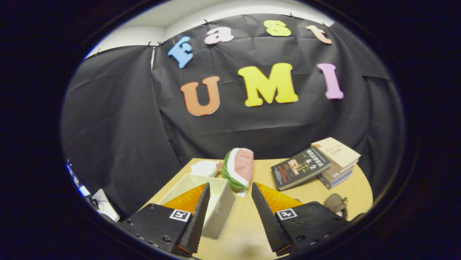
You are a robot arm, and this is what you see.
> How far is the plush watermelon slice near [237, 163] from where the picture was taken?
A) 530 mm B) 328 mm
A
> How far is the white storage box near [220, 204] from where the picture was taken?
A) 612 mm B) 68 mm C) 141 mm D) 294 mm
D
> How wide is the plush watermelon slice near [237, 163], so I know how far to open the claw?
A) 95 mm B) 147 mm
B
